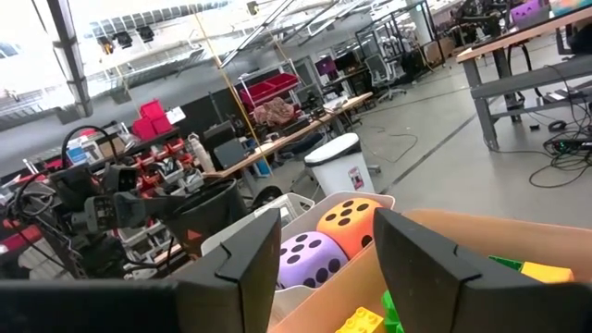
> From the wrist camera view, how far is the dice near (323,250) from the fingertips (millimetres)? Answer in a sentence.
It measures 241 millimeters.
